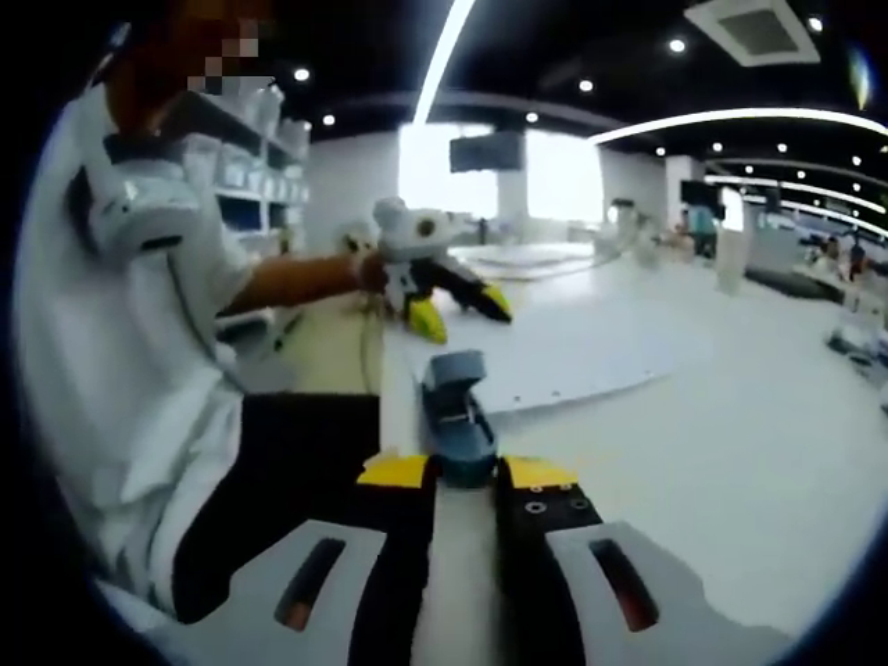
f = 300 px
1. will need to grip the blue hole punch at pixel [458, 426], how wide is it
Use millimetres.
~26mm
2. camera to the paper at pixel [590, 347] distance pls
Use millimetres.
~242mm
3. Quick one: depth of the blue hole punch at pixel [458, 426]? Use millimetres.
~123mm
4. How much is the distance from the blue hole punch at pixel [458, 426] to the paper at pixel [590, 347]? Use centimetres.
~16.6cm
